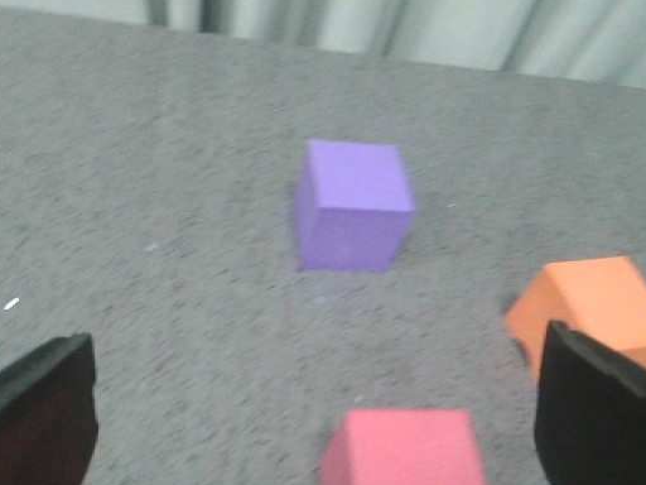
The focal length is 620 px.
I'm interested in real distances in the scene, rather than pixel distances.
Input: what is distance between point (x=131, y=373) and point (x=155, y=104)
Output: 234 mm
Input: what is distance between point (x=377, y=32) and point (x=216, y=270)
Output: 322 mm
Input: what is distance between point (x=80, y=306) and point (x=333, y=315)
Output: 149 mm
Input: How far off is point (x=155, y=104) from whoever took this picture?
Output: 482 mm
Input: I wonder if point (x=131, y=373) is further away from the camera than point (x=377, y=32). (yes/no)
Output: no
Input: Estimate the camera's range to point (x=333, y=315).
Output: 385 mm
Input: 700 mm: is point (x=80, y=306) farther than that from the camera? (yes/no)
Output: no
